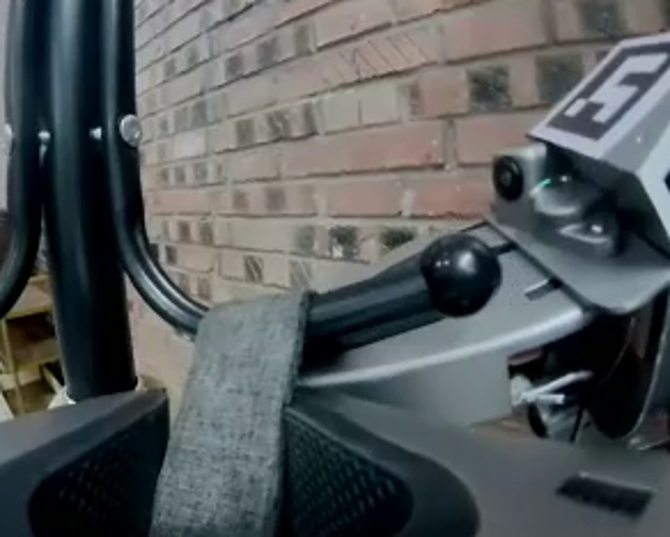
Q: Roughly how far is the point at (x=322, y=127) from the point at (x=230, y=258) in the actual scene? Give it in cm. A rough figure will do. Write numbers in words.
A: Twenty-nine centimetres
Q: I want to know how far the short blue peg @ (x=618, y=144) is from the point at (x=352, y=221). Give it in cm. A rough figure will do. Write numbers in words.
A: Not in frame
